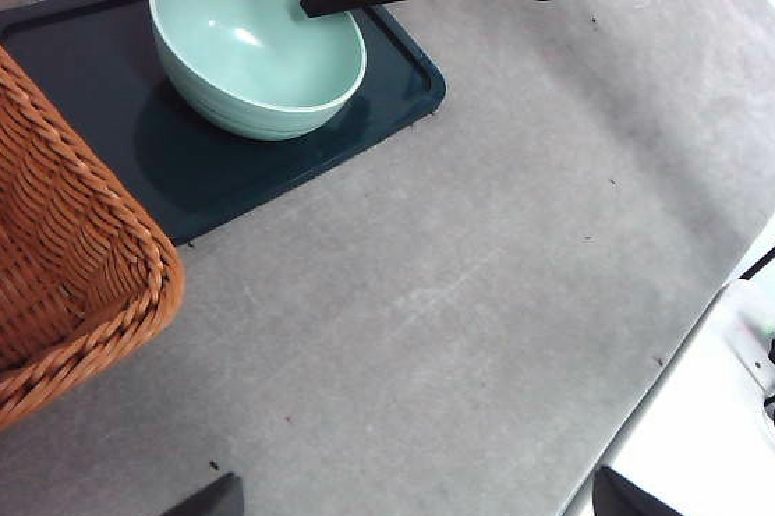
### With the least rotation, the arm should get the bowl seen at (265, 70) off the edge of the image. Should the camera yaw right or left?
Right

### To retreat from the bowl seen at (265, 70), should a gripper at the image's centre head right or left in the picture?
Right

